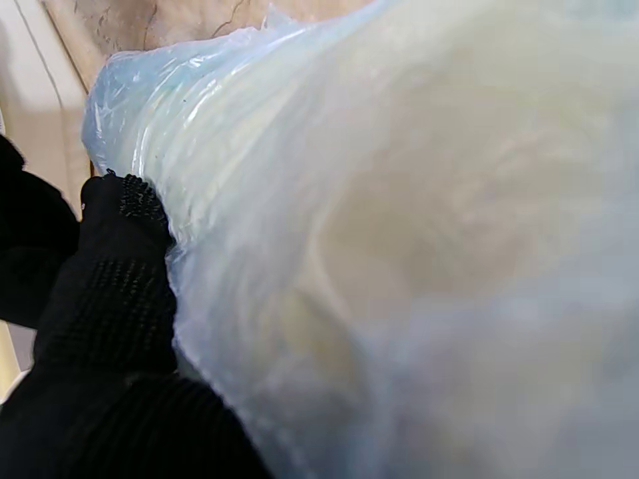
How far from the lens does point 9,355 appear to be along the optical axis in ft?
1.343

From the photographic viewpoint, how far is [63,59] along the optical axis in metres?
0.384

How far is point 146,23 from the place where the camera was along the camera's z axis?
249mm

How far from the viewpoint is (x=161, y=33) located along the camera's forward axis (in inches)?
9.37

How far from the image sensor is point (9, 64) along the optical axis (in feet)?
1.143

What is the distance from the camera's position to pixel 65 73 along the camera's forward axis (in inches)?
14.92

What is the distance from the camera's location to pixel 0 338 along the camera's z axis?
423 millimetres

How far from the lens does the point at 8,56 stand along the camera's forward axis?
0.352m
